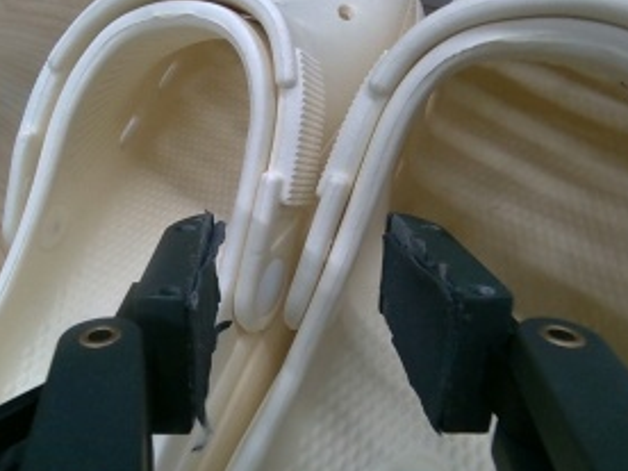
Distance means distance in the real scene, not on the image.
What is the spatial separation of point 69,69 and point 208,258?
0.298 feet

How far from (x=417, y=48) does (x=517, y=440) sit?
2.91 inches

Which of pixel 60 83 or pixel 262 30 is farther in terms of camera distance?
pixel 60 83

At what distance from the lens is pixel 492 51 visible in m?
0.10

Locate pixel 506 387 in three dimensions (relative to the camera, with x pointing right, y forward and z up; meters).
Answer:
(0.027, 0.074, -0.022)

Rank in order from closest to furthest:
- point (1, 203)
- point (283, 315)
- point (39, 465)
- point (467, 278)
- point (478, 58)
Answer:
point (39, 465)
point (467, 278)
point (478, 58)
point (283, 315)
point (1, 203)

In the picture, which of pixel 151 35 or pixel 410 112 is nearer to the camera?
pixel 410 112

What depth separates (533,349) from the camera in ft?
0.22

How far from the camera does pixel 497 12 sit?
0.10 m

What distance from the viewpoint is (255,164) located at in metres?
0.12

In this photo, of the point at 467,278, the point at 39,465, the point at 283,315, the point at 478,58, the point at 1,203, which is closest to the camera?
the point at 39,465

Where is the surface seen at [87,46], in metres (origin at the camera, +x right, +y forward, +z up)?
(-0.066, 0.136, 0.055)

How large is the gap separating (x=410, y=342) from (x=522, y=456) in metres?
0.03

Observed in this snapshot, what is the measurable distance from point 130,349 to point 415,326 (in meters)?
0.05

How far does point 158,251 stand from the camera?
8.6 centimetres

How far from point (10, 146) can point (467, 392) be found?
10.53 inches

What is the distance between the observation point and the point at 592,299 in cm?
16.9

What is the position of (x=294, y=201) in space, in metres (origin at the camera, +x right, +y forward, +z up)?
(-0.005, 0.118, 0.008)

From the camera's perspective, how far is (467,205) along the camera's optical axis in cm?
19.3

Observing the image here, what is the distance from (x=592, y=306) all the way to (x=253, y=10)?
0.14 meters

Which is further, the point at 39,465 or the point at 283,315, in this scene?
the point at 283,315

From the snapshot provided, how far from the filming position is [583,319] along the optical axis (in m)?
0.17

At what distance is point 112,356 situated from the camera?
0.06 metres
